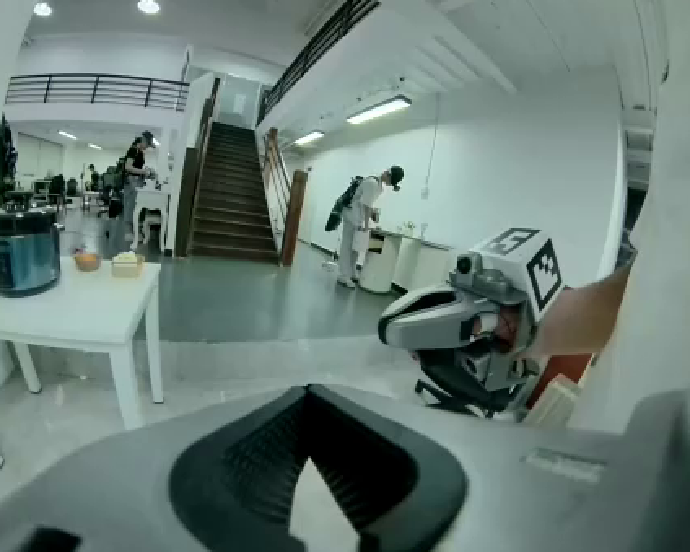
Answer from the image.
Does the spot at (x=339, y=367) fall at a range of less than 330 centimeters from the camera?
Yes

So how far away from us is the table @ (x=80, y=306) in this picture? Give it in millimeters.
~432 millimeters

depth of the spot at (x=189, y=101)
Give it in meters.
~2.234 meters

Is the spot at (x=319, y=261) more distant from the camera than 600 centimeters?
No

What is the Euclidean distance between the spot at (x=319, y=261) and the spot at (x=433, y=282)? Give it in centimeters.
~199.7 centimeters

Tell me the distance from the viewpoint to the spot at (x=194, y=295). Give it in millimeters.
~1751 millimeters

